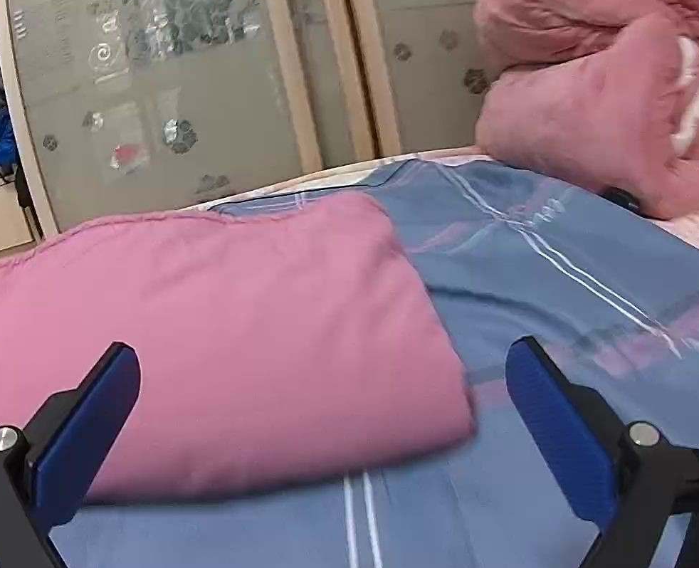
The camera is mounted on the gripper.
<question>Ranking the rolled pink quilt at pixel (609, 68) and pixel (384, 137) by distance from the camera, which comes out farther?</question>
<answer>pixel (384, 137)</answer>
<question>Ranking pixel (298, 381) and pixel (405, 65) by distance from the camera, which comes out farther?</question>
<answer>pixel (405, 65)</answer>
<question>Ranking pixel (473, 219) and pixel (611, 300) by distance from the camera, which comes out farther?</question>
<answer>pixel (473, 219)</answer>
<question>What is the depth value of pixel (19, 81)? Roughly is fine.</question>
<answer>0.85 m</answer>
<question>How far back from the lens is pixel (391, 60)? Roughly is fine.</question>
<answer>1.04 m</answer>
